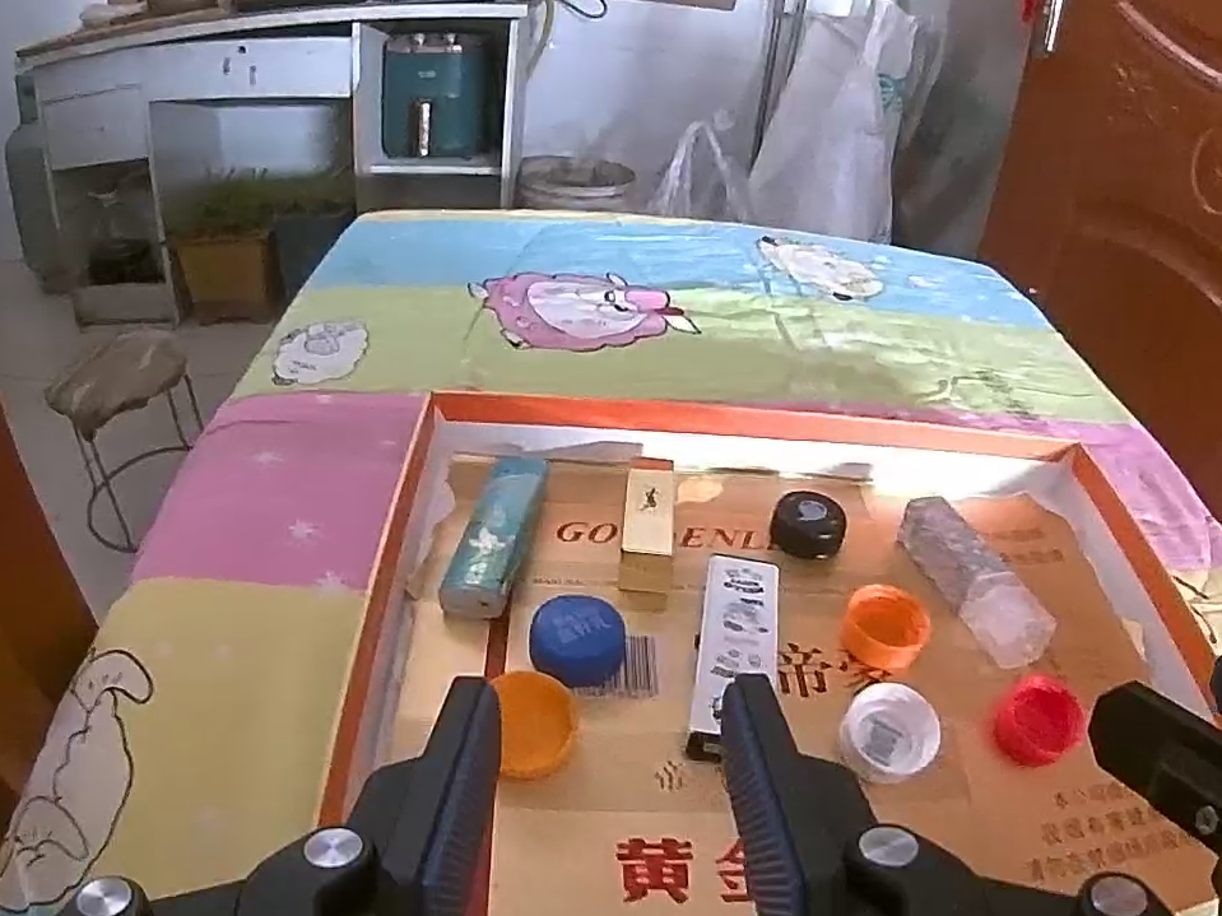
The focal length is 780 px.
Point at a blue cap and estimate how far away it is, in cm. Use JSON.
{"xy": [577, 631], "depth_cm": 23.6}
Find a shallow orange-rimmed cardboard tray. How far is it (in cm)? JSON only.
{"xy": [613, 901], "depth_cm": 18.9}
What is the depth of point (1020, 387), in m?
0.44
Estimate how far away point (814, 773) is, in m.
0.09
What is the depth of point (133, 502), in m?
1.22
